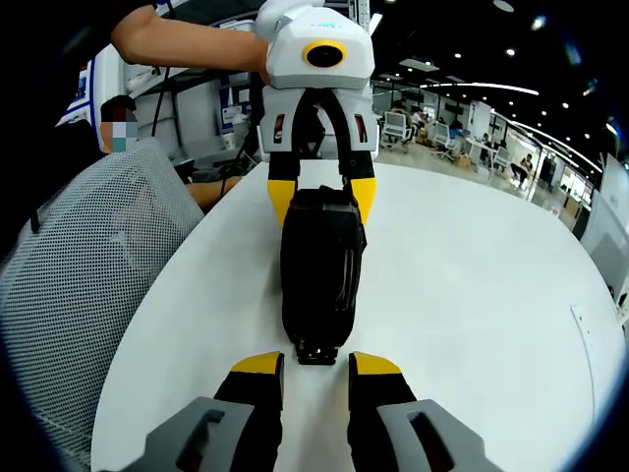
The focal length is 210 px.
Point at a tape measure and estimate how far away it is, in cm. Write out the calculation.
Pixel: (319, 262)
Opposite edges: (280, 271), (359, 281)
Span in the image = sqrt((359 - 280)^2 + (281 - 271)^2) = 80 px
Physical span: about 4.6 cm
Distance from the camera = focal length * physical span / span in the image = 210 * 4.6 / 80 = 12.1 cm
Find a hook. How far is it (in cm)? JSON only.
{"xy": [317, 353], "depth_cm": 12.2}
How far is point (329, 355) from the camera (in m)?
0.124
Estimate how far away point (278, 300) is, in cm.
16.8
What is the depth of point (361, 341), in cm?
13.9
